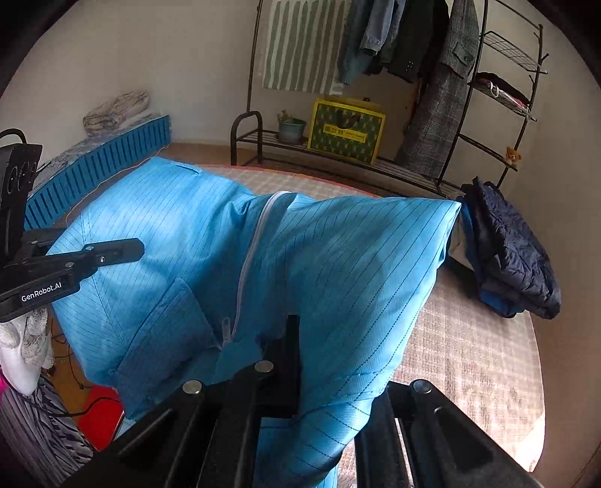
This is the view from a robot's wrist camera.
Between the surface at x=422, y=348 and the surface at x=260, y=137, the nearer to the camera turns out to be the surface at x=422, y=348.
From the lens, the surface at x=328, y=410 is about six centimetres away.
When the surface at x=343, y=68 and the surface at x=488, y=166 are compared by camera distance, the farther is the surface at x=488, y=166.
The extra depth of the surface at x=365, y=112 over the surface at x=354, y=386 is seventy-nine centimetres.
